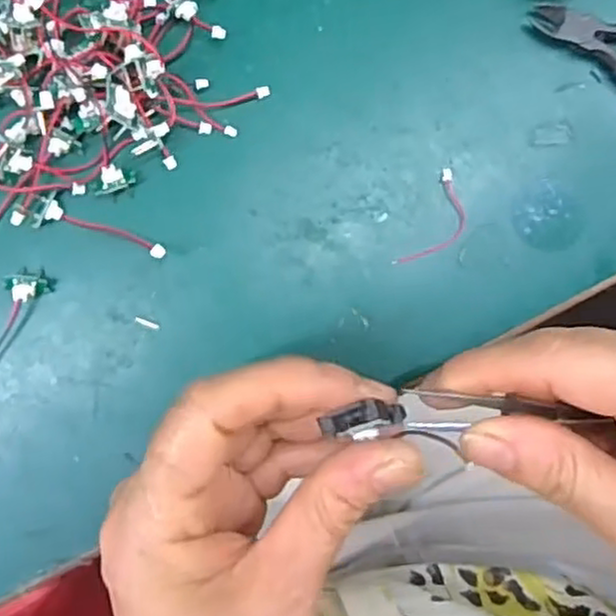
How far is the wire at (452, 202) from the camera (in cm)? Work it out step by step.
Opposite edges: (450, 167), (402, 265)
Physical size: about 4.3 cm
Size in pixels = sqrt((450 - 402)^2 + (265 - 167)^2) = 109 px
Focal length: about 700 px
Depth = focal length * physical size / size in pixels = 700 * 4.3 / 109 = 27.6 cm
